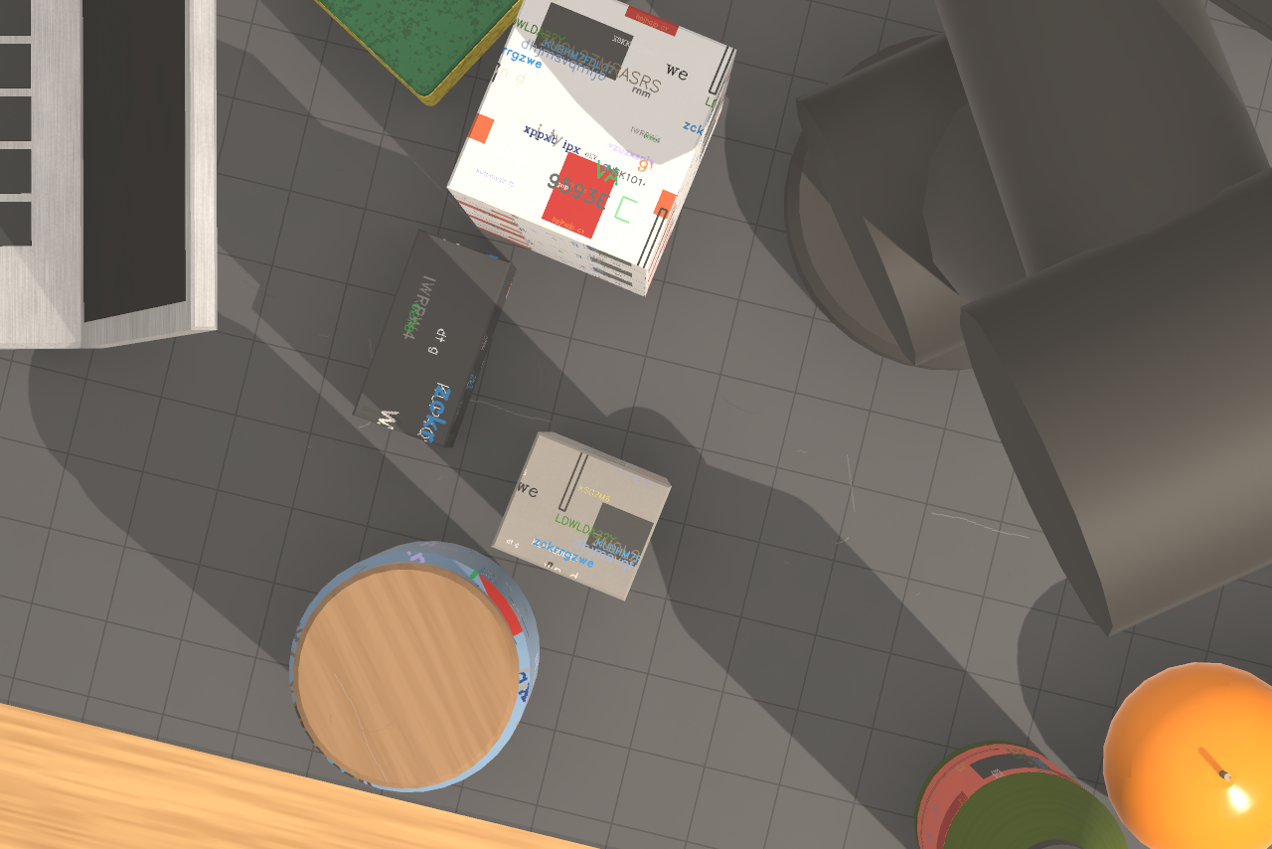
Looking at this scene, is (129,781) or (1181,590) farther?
(129,781)

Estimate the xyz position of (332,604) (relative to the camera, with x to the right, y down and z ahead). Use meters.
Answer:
(-0.098, 0.058, 1.042)

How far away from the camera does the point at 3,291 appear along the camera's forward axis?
1.161 metres

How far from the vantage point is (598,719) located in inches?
46.14

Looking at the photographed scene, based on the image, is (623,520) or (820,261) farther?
(820,261)

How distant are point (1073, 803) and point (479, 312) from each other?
26.8 centimetres

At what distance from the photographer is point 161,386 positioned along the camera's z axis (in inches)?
46.16

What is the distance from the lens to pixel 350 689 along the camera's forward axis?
3.419 feet

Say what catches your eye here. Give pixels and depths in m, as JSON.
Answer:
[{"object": "jar", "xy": [414, 666], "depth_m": 1.042}]

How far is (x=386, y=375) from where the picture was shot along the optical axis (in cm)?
112.1

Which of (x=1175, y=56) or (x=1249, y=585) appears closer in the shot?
(x=1175, y=56)

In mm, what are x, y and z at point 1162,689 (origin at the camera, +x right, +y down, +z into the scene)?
(184, 93, 1124)

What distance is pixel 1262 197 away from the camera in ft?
2.590

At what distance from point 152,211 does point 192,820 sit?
0.954m

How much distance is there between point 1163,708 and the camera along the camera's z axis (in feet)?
3.665

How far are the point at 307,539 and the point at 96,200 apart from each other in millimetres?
147

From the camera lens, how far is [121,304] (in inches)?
42.42

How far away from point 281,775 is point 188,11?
39.81 inches
